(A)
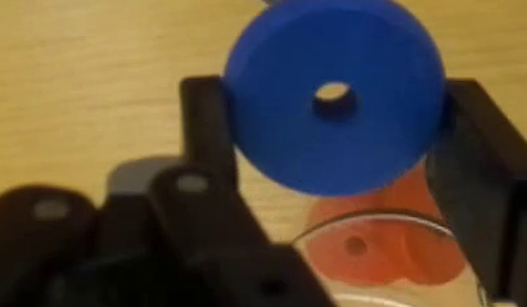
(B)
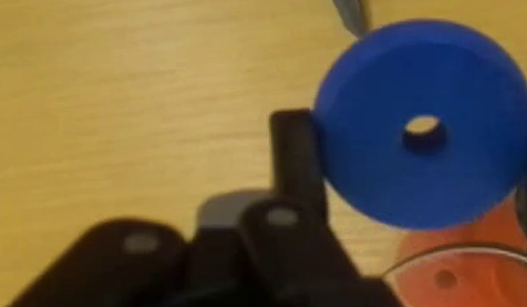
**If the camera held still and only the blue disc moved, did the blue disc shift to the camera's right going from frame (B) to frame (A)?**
No.

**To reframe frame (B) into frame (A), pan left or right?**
Right.

